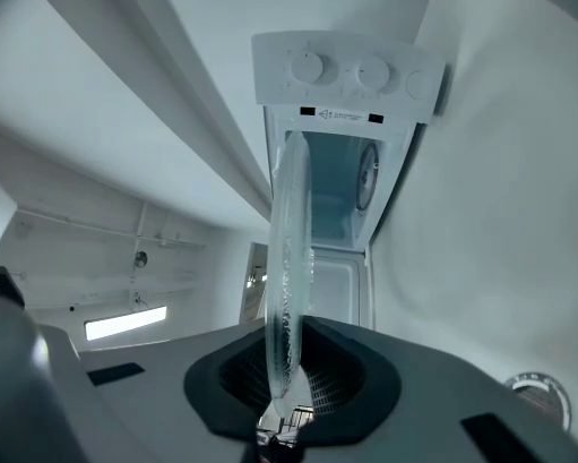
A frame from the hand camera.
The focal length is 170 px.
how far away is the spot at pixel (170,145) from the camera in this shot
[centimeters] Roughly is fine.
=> Looks like 63 centimeters.
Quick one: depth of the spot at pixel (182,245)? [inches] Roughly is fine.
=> Looks like 115 inches.
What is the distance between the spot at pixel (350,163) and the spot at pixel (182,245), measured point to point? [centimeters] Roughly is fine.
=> 327 centimeters or so.
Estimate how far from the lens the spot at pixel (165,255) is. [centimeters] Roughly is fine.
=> About 259 centimeters from the camera.
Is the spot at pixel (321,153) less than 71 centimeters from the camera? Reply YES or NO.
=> YES
